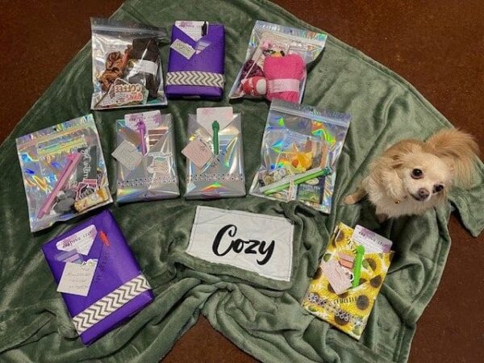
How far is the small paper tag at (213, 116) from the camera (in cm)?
134.8
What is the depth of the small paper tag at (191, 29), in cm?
142.3
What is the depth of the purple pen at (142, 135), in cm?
133.7
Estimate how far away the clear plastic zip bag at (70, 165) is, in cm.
130.6
